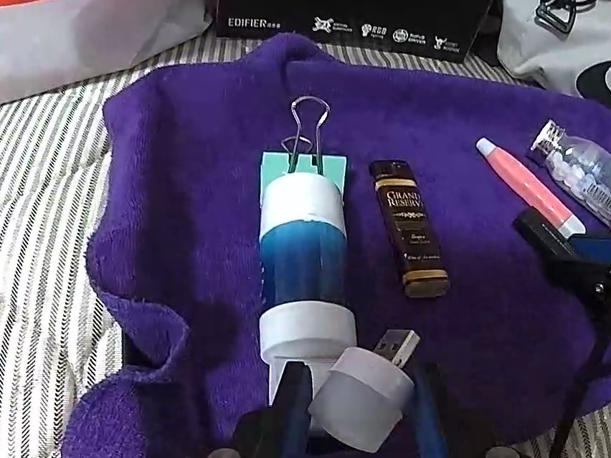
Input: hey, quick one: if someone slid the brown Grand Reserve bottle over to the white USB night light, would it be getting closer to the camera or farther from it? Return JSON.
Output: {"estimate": "closer"}
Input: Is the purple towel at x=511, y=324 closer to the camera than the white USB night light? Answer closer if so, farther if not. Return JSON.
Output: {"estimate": "farther"}
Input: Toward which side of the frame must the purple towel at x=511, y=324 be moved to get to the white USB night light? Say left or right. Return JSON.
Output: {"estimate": "left"}
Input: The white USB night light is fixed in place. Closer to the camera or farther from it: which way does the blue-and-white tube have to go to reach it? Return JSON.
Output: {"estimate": "closer"}
